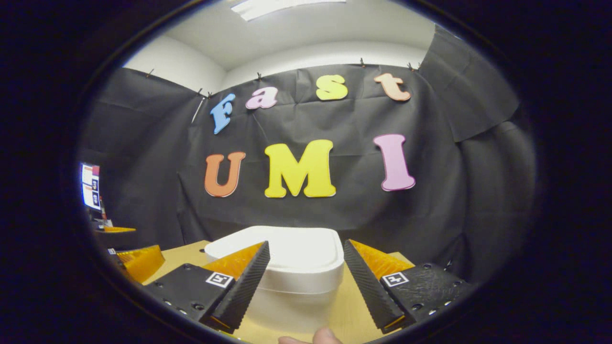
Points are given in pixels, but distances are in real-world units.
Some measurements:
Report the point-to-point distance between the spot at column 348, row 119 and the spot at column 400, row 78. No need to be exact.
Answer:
Looks like 53 cm.
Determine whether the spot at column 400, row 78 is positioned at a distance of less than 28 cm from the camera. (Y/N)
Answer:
N
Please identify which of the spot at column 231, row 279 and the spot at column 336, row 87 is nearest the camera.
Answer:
The spot at column 231, row 279 is nearer the lens.
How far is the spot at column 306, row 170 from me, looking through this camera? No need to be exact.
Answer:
It's about 73 cm away.
